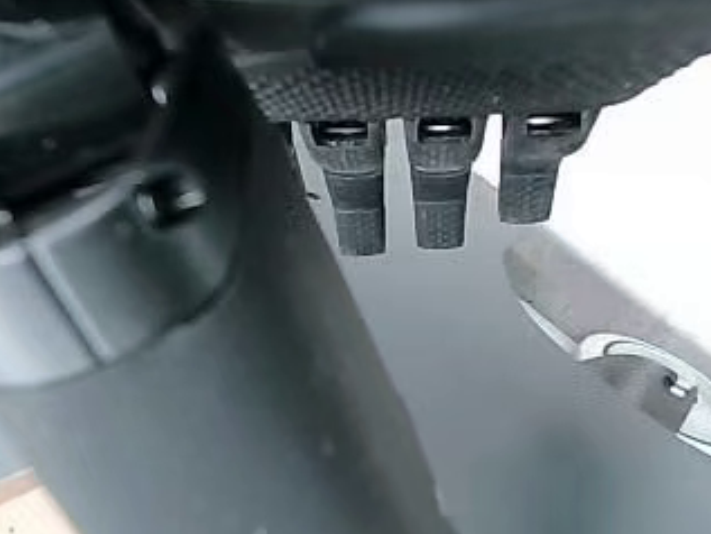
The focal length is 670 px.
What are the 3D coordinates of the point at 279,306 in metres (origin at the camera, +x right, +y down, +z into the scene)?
(-0.007, 0.004, 0.064)

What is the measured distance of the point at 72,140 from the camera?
0.06m

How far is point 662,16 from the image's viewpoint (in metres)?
0.06

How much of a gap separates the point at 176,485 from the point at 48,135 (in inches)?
1.28

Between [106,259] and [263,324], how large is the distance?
0.62 inches

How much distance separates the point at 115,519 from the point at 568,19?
0.06m

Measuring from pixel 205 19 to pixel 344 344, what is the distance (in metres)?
0.03

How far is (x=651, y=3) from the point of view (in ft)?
0.19

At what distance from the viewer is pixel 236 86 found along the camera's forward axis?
0.06 meters

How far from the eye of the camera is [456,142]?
136 mm

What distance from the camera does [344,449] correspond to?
7.0 centimetres

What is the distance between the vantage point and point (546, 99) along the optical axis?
0.08 meters

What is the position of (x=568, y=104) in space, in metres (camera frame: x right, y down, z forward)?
(0.026, -0.020, 0.086)

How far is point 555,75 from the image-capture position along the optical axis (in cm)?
7.5

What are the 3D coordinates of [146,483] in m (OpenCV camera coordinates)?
(-0.019, 0.020, 0.061)

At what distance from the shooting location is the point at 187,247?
0.06 meters

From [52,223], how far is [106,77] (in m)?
0.01

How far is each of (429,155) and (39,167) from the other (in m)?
0.10
